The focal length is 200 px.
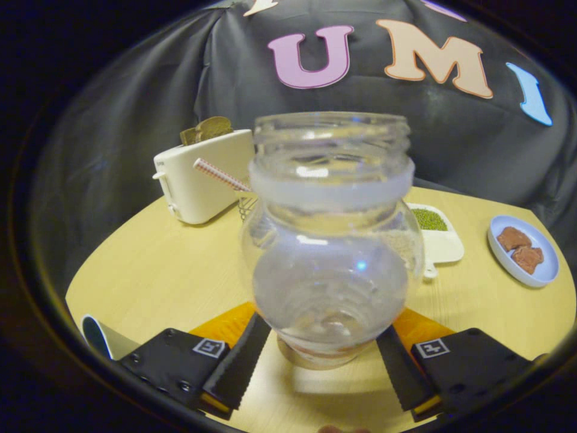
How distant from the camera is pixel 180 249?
30.1cm

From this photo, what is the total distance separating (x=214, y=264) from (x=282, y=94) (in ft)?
1.99

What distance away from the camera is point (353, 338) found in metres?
0.07

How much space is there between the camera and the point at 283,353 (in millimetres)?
140

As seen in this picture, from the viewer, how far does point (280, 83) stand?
511 millimetres

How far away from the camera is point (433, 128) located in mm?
363

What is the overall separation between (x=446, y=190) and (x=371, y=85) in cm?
41.1

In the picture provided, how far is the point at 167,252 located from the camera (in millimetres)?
297

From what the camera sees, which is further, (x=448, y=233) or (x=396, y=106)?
(x=396, y=106)

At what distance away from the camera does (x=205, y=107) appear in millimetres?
691

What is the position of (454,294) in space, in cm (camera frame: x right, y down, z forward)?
(17.8, 10.1, 14.2)

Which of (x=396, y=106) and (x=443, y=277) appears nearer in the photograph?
(x=443, y=277)

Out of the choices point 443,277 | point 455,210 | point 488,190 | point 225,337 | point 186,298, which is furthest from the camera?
point 488,190

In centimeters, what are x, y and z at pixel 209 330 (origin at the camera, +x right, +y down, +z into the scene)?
(-5.1, 7.3, 9.0)

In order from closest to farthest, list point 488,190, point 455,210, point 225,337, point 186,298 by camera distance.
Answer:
1. point 225,337
2. point 186,298
3. point 455,210
4. point 488,190

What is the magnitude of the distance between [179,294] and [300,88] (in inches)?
25.85

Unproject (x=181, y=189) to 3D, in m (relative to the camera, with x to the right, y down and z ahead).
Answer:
(-0.191, -0.054, 0.308)

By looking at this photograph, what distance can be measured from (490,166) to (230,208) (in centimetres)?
68.4

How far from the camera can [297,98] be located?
1.705ft

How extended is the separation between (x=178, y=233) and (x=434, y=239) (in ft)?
1.46

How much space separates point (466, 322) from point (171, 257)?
1.362 ft

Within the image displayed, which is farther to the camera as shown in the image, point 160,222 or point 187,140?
point 160,222

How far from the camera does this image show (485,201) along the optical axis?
0.979 ft
